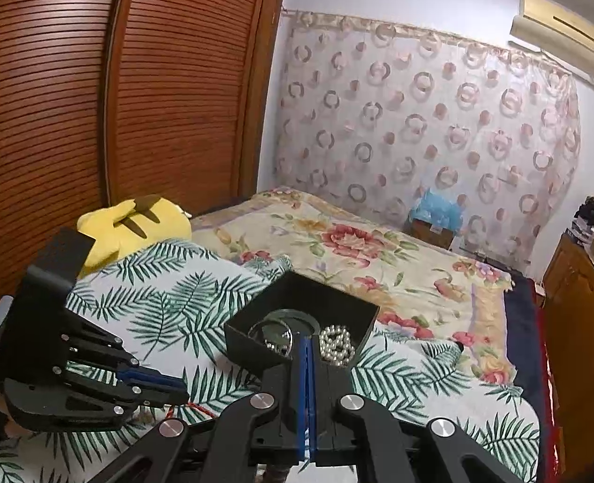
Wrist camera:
Could you estimate how far the flowered bed cover at (355, 247) is from the camera in feet?

4.0

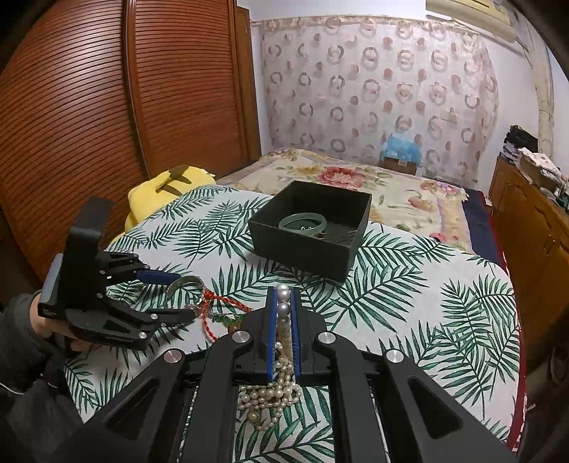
Could you estimate how far the spot at (256, 177) is from the camera in feet?

3.7

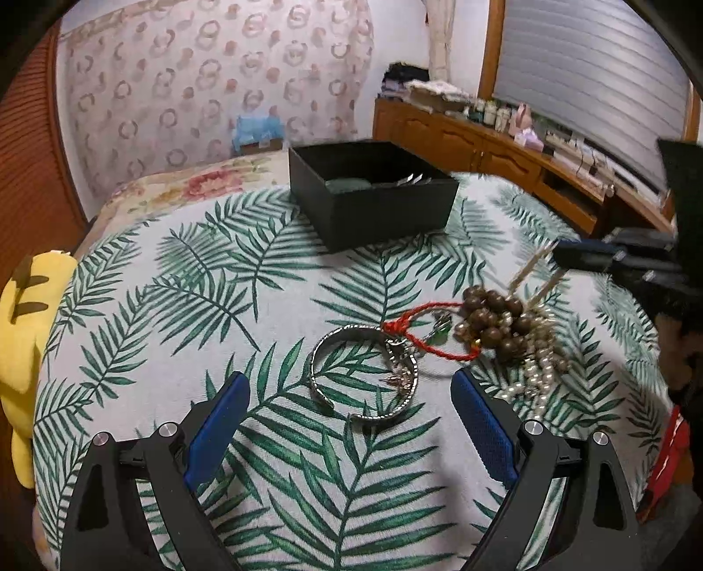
Could you estimate how far the wooden cabinet at (483, 141) is from the camera in feet?

3.8

